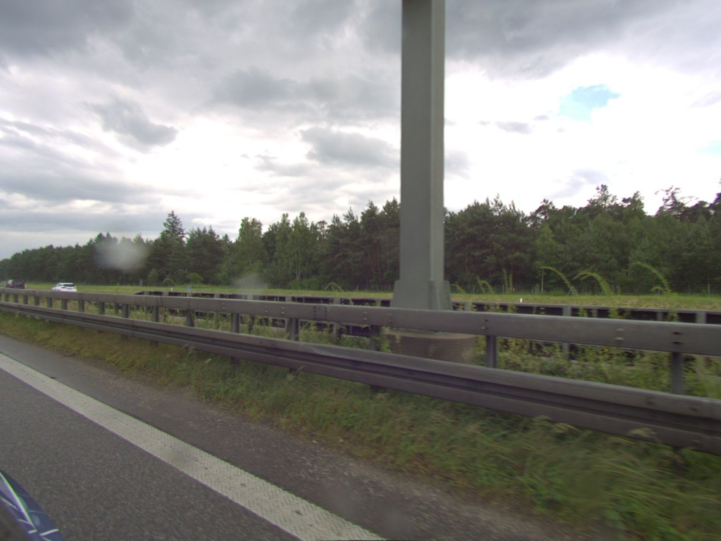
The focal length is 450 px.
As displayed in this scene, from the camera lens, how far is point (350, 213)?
226 feet

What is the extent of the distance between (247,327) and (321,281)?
60700 millimetres

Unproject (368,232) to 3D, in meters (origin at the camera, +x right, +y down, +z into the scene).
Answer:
(1.26, -5.47, 66.71)

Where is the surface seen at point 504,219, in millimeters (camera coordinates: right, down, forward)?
(16646, -5729, 51726)

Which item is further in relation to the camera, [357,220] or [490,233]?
[357,220]

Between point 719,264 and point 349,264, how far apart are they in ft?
136

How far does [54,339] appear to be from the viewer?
32.3ft

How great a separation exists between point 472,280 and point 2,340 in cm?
4739

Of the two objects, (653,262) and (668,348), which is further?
(653,262)

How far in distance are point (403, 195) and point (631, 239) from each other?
53332 millimetres

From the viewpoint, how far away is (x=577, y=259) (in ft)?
150

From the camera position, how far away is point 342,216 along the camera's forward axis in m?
69.2

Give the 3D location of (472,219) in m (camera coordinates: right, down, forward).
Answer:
(13.50, -5.99, 53.89)

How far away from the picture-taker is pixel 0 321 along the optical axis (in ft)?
46.7

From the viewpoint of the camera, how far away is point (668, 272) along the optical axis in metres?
4.92

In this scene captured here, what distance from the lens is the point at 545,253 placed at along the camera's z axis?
48066 mm

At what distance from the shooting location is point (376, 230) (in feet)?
214

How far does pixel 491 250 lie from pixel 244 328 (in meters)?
44.0

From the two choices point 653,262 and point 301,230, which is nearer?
point 653,262

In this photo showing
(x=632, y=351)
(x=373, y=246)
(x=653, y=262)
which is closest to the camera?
(x=632, y=351)

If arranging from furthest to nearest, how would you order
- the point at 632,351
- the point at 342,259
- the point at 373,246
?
1. the point at 342,259
2. the point at 373,246
3. the point at 632,351

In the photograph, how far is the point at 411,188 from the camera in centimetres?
553

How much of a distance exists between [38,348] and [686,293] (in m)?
11.6
